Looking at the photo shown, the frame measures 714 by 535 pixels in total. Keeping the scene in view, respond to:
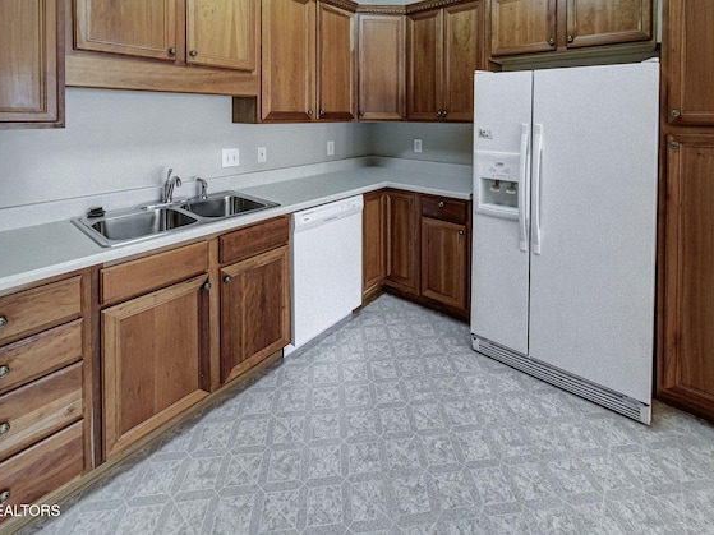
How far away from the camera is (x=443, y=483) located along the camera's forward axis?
1.95 meters

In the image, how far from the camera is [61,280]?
1.66 metres

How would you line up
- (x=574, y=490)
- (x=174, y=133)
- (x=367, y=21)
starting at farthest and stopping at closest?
(x=367, y=21) → (x=174, y=133) → (x=574, y=490)

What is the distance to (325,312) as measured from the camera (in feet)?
10.1

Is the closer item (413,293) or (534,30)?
(534,30)

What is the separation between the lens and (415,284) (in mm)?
3569

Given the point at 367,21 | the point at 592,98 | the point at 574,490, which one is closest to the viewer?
the point at 574,490

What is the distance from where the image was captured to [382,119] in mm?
3666

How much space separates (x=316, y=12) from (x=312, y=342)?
6.91 ft

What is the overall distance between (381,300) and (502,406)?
1.53m

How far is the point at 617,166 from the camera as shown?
221 cm

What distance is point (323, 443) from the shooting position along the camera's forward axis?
2.18 meters

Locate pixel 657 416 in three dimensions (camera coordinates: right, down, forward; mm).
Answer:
(1451, 722, 2359)

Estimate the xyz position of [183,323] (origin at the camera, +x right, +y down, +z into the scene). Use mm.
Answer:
(-766, 248, 2149)

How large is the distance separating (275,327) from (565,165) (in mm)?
1720

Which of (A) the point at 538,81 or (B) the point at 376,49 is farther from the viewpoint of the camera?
(B) the point at 376,49

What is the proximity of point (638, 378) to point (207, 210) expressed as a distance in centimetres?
237

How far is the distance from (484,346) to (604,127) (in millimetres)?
1394

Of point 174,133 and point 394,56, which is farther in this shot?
point 394,56

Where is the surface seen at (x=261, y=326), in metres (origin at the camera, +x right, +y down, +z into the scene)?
(-0.51, 0.31, 2.60)

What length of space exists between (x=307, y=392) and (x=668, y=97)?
2209 mm

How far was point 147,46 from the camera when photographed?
209 centimetres

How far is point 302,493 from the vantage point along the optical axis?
1.89 m
